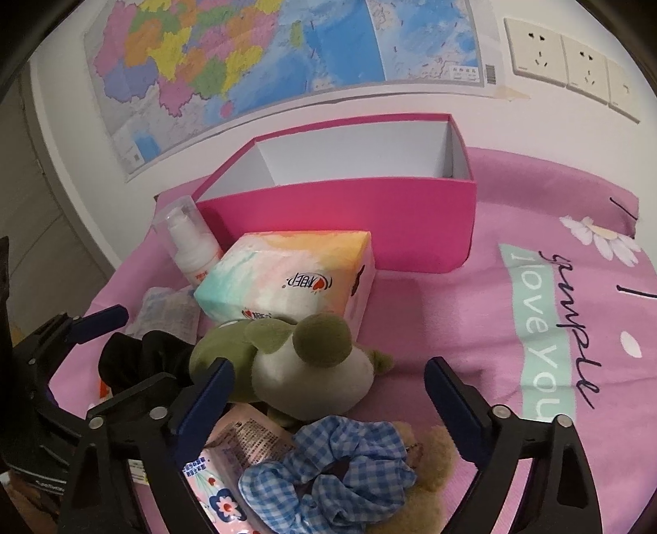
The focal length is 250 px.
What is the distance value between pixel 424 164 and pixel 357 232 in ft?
0.599

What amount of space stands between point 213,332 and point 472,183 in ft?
0.638

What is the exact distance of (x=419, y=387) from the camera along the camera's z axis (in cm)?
14.2

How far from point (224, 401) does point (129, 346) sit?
0.119 metres

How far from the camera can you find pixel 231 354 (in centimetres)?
13.3

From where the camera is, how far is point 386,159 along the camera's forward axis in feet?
1.024

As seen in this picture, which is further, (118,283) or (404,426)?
(118,283)

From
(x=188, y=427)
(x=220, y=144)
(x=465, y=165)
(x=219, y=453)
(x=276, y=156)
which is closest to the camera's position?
(x=188, y=427)

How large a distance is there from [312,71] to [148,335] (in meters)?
0.374

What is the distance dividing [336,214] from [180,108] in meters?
0.459

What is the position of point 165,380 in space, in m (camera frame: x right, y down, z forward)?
(-0.079, 0.052, 0.094)

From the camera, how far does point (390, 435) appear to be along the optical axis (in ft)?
0.332

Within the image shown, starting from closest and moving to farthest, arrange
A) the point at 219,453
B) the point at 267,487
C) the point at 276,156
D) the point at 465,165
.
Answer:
the point at 267,487
the point at 219,453
the point at 465,165
the point at 276,156

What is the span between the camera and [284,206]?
0.202m

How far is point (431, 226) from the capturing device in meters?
0.175

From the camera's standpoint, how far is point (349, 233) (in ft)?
0.638

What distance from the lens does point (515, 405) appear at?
110mm

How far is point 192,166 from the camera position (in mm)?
480

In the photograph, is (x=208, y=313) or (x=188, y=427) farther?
(x=208, y=313)

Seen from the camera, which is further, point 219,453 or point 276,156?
point 276,156

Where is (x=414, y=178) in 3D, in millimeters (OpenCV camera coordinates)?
(55, -58, 151)

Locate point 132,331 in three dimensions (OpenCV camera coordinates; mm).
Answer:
(-257, 77, 251)

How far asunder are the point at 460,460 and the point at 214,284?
0.687ft
